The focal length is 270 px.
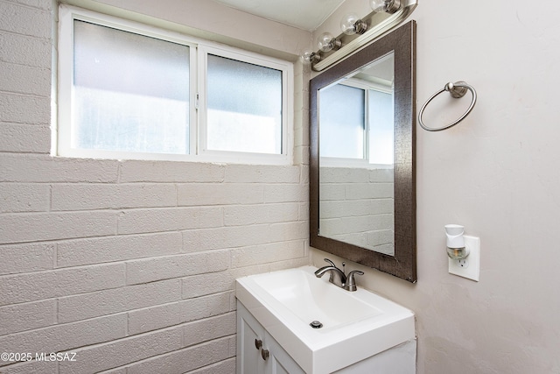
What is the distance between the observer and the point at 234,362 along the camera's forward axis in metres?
1.46

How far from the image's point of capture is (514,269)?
77 centimetres

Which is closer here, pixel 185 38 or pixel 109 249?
pixel 109 249

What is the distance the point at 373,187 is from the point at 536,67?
66cm

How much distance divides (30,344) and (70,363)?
0.17 meters

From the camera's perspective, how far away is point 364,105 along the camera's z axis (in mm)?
1306

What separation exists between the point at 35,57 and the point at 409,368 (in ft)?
6.17

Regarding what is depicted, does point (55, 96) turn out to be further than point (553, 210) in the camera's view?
Yes

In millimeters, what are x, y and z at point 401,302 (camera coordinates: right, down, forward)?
(498, 474, 1111)

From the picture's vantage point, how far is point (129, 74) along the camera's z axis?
1.33m

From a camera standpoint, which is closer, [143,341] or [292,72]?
[143,341]

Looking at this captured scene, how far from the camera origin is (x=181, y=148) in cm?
143

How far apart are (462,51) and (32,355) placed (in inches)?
76.5

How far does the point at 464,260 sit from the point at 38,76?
5.59 ft

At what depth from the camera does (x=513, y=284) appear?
77 cm

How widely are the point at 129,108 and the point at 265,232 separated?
0.95 m

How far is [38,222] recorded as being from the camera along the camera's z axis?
1.07m

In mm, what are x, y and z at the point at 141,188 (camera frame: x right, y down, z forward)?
(-637, 8, 1242)

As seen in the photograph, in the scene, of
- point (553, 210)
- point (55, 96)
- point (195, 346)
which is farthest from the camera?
point (195, 346)

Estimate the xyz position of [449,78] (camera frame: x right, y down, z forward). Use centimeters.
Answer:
(59, -38, 94)

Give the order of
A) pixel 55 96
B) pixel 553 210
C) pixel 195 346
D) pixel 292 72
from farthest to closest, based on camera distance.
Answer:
pixel 292 72 > pixel 195 346 > pixel 55 96 > pixel 553 210

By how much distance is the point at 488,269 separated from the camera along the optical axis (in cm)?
83

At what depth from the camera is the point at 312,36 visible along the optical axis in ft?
5.50
